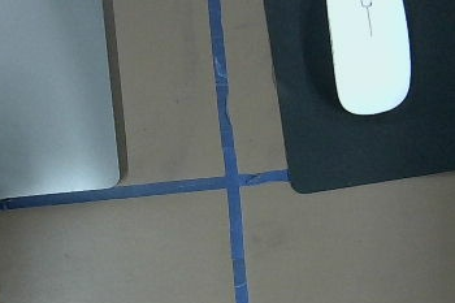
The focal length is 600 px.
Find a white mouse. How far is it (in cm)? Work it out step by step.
Position in the image: (367, 9)
Edge pixels: (332, 43), (406, 34)
Apparent size = sqrt((406 - 332)^2 + (43 - 34)^2) = 75 px
Physical size: about 5.7 cm
Distance = focal length * physical size / apparent size = 600 * 5.7 / 75 = 45.6 cm
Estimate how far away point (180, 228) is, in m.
0.486
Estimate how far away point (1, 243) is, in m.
0.486
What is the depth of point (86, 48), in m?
0.471
